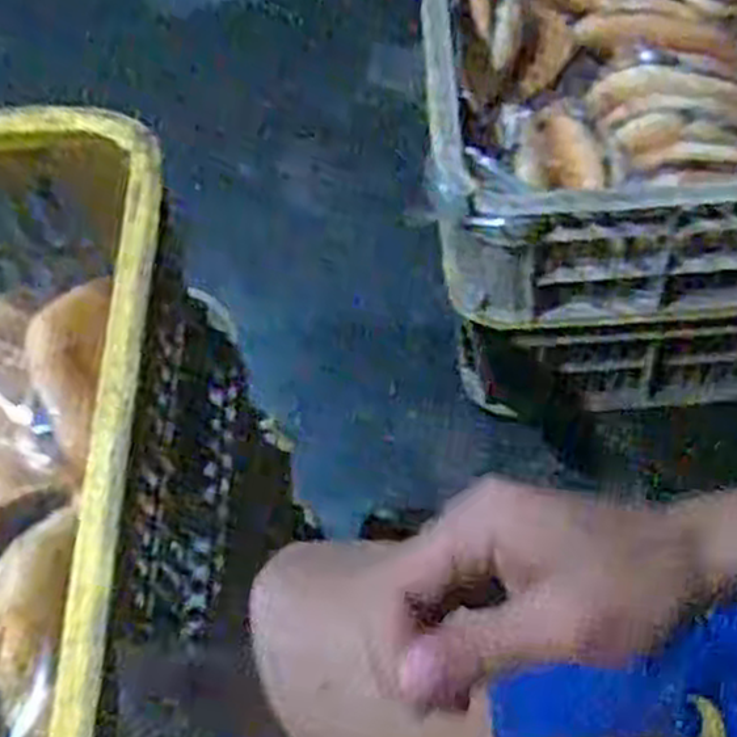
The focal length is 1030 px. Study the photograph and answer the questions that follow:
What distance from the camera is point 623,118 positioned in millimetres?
834

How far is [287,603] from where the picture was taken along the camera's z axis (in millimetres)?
466

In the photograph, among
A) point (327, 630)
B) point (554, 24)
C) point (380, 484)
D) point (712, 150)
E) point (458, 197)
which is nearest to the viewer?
point (327, 630)

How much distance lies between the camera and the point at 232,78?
1068 mm

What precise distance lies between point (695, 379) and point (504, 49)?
32.0cm

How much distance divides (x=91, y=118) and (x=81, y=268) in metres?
0.12

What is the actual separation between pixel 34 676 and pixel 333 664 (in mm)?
131

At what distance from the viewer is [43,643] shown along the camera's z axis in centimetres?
48.5

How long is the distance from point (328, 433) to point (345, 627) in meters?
0.55

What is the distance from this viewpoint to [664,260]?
29.60 inches

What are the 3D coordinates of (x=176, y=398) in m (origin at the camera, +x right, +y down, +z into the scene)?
(-0.099, 0.018, 0.584)

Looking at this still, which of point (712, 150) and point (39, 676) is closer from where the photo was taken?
point (39, 676)

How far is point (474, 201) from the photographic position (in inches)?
27.75

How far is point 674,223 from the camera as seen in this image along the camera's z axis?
2.344 ft

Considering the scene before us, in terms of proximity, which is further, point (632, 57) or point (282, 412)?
point (282, 412)

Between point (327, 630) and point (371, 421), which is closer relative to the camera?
point (327, 630)

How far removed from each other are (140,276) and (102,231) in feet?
0.38

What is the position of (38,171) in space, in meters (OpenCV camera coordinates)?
(-0.163, -0.097, 0.592)

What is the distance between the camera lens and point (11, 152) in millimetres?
582

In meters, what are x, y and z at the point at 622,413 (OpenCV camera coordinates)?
(0.234, 0.040, 0.936)

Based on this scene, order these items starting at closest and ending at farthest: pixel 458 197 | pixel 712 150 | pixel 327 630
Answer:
pixel 327 630 → pixel 458 197 → pixel 712 150

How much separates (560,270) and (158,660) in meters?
0.40

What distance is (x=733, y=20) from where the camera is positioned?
86.7 centimetres
